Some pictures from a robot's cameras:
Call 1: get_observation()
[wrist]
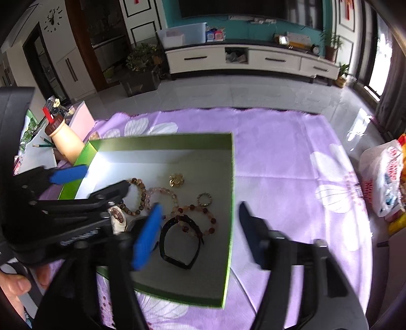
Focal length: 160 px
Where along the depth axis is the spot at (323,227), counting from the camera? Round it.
approx. 7 inches

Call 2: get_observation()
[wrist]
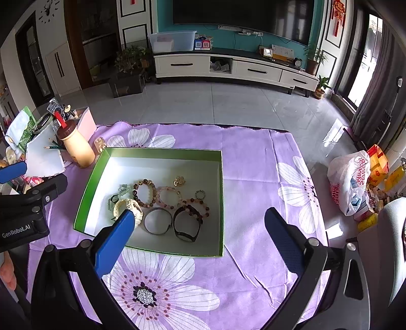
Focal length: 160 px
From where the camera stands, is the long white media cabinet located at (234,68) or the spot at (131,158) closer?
the spot at (131,158)

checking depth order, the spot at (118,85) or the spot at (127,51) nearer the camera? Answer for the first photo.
the spot at (118,85)

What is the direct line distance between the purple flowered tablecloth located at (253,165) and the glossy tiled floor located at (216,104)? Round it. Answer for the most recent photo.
approx. 44 inches

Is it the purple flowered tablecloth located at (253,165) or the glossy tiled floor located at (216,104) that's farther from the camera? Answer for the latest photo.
the glossy tiled floor

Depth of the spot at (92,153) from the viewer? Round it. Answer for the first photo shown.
approx. 10 inches

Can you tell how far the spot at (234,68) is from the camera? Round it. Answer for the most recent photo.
approx. 57 inches

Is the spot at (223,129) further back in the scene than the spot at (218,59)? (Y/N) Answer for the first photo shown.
N

